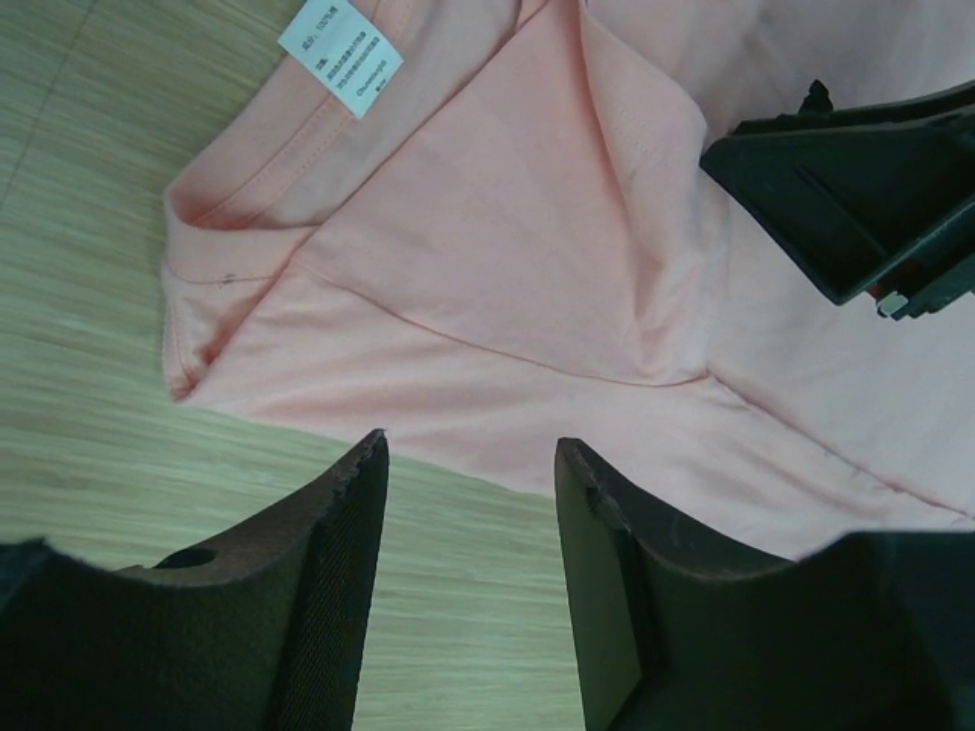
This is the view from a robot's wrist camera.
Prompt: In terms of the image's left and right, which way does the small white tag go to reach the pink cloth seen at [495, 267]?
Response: right

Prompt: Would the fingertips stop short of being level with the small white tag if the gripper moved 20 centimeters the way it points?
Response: no

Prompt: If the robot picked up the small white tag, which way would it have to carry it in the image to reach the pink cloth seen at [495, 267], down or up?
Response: down

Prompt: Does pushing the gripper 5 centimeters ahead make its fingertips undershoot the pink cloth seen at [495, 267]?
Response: yes

